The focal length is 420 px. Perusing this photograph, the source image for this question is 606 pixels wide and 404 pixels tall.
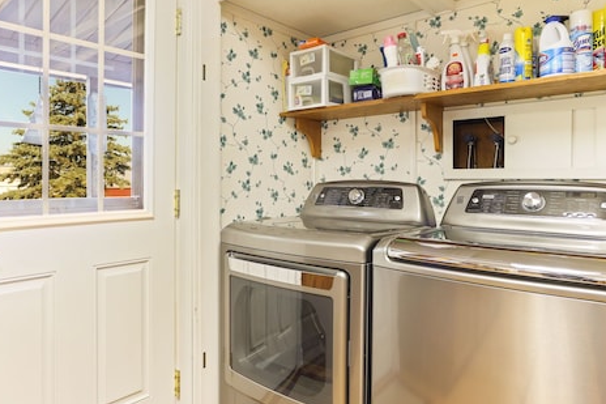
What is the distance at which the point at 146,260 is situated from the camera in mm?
1581

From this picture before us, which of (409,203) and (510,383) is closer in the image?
(510,383)

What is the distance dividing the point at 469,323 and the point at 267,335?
0.76 m

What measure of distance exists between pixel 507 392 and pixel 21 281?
1.40 m

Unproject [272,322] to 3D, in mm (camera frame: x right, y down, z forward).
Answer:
(-119, 446, 1577)

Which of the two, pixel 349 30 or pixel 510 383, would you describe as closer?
pixel 510 383

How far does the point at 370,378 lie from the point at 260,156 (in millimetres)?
1068

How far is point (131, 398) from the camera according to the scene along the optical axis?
1558 mm

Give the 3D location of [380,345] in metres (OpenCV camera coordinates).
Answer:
(0.23, 0.43, 1.29)

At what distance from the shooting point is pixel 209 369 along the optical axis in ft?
5.75

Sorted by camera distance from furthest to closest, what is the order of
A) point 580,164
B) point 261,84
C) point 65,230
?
point 261,84 → point 580,164 → point 65,230

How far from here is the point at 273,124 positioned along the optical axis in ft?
6.70

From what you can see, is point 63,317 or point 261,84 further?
point 261,84

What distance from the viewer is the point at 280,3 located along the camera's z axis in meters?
1.84

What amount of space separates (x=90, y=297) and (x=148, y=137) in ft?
2.00

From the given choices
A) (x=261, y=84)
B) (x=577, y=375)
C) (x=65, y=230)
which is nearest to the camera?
(x=577, y=375)

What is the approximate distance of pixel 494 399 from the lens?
3.60 ft

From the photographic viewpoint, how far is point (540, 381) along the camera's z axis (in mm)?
1037

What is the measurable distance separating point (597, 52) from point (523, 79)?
21 centimetres

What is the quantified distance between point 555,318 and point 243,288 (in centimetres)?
104

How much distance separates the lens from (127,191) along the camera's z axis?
153cm

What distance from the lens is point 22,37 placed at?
1.23 m

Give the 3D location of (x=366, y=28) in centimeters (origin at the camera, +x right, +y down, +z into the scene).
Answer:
(32, -88, 212)
